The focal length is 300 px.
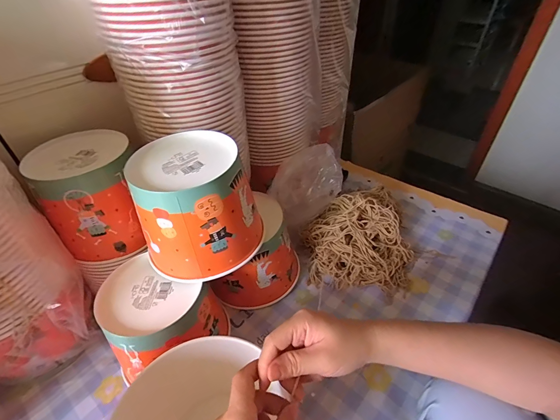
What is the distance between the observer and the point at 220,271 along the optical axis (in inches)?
15.32

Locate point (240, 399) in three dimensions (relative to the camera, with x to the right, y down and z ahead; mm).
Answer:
(-29, 143, 228)

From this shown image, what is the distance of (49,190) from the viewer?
377mm

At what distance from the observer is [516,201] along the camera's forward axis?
7.440 ft

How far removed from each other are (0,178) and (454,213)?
2.586ft

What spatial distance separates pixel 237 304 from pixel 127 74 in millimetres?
372

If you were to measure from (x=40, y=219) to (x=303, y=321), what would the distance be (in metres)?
0.336

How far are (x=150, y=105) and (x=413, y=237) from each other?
0.547 meters

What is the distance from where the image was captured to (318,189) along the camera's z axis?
529 millimetres

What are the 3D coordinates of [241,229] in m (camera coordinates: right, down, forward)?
(-0.048, 0.024, 0.380)

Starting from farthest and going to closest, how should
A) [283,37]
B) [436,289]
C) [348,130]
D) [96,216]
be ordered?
[348,130]
[436,289]
[283,37]
[96,216]

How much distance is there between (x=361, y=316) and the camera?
495mm

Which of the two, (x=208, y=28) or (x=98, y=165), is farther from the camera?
(x=98, y=165)

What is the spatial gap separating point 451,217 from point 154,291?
62.9cm

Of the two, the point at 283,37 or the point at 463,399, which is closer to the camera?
the point at 463,399

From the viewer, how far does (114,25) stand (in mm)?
349

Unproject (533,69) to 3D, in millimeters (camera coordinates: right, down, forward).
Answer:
(1024, -568, 1218)

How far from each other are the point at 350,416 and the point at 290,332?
21.4 cm

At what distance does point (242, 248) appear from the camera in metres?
0.392

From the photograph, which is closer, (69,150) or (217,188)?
(217,188)

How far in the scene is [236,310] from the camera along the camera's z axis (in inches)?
19.99

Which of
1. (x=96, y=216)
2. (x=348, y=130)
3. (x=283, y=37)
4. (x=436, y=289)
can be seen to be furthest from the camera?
(x=348, y=130)

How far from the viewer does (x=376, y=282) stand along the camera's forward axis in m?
0.528
